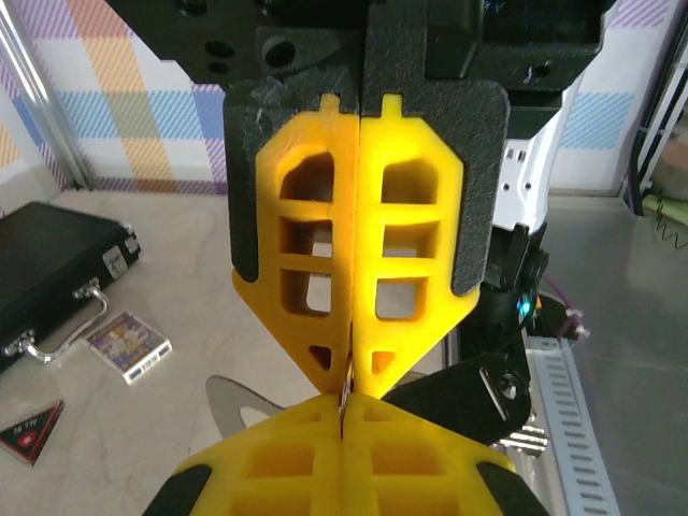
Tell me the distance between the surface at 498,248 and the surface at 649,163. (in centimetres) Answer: around 42.3 cm
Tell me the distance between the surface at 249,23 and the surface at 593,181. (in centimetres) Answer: around 77.3 cm
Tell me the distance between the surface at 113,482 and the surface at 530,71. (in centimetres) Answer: around 44.7 cm
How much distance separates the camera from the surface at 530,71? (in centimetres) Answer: around 9.3 cm
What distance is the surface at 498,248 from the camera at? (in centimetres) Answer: around 40.6 cm
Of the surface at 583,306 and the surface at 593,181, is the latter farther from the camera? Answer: yes
